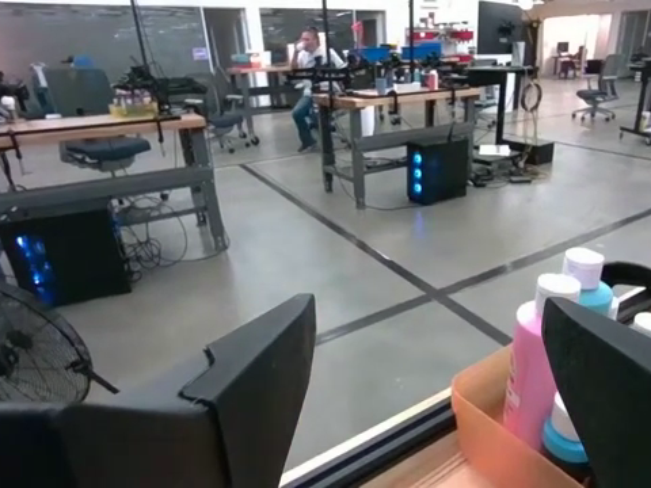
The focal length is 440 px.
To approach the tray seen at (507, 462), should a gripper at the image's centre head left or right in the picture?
Right.
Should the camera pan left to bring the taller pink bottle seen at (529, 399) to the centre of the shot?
No.
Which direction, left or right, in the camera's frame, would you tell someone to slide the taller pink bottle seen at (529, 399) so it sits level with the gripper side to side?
Left.
